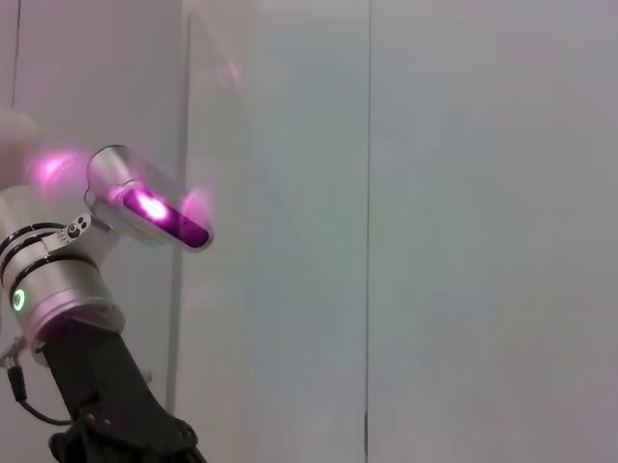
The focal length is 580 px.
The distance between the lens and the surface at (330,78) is 747 mm.
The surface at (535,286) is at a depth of 475 mm.
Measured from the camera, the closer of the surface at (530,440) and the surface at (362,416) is the surface at (530,440).
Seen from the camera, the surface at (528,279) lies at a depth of 481 mm.
